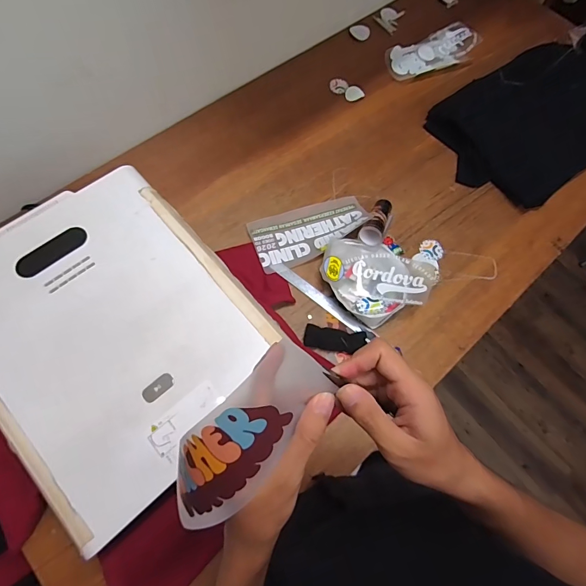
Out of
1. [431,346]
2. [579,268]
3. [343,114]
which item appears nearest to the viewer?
[431,346]

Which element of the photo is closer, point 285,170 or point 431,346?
point 431,346

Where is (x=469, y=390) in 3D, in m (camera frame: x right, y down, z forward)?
(0.747, 0.412, 1.559)

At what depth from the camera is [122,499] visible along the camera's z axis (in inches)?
20.11

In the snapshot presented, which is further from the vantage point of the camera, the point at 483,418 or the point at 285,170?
the point at 483,418

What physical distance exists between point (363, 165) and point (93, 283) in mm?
693

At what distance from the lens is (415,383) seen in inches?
10.26

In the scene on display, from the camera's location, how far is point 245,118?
102.9 centimetres

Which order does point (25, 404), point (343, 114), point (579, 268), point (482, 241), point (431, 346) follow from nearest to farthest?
point (25, 404) → point (431, 346) → point (482, 241) → point (343, 114) → point (579, 268)

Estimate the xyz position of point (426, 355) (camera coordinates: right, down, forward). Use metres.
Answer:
(0.285, 0.133, 0.788)

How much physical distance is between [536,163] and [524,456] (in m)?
1.165

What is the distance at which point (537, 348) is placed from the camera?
5.424 ft

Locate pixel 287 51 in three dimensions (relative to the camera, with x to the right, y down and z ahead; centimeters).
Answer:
(-1.7, -71.9, 110.2)

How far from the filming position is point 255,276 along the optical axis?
815mm

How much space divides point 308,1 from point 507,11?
0.699 meters

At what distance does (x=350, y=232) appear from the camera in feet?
2.757

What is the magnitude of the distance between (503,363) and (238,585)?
1656 mm

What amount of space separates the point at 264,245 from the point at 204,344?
1.068 ft

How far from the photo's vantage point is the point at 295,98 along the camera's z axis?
1.047m

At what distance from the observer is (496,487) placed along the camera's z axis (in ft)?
0.957

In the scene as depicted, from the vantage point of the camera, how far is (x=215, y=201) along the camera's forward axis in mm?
893

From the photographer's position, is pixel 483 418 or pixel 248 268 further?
pixel 483 418

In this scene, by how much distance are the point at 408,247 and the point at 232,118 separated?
0.608 m
